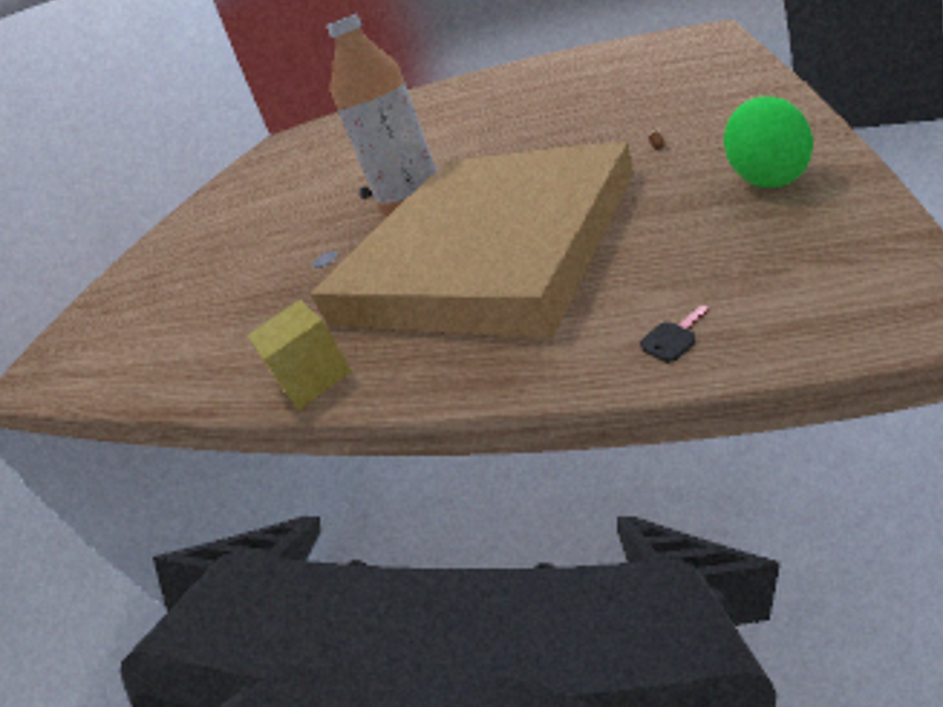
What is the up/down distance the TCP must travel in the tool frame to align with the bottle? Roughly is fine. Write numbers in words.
Up by twenty centimetres
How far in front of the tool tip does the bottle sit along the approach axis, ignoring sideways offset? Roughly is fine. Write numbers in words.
Thirty-five centimetres
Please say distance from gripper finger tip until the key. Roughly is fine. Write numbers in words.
Eighteen centimetres
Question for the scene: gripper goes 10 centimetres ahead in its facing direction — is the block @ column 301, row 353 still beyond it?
Yep
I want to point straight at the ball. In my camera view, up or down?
Up
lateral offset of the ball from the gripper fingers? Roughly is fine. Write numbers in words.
Right by nineteen centimetres
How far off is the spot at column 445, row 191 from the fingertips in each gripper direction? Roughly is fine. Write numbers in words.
Left by four centimetres, then up by thirteen centimetres, then forward by thirty-three centimetres
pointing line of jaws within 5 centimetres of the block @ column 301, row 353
Nope
